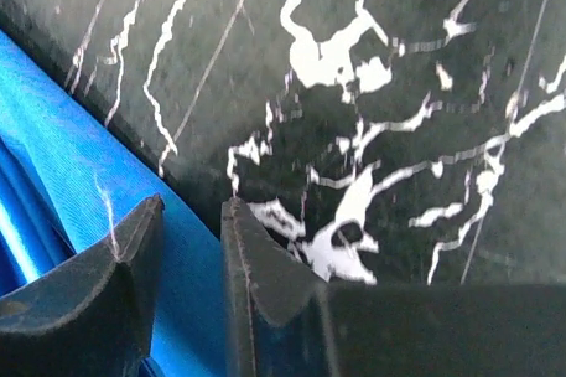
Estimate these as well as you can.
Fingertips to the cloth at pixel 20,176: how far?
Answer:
6.6 cm
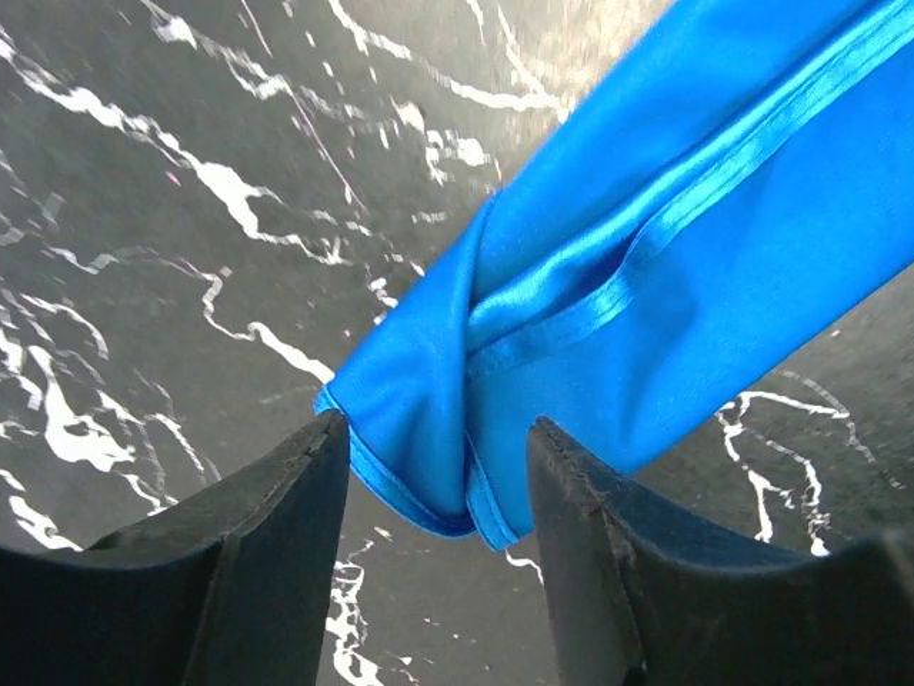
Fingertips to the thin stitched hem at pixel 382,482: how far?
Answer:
5.0 cm
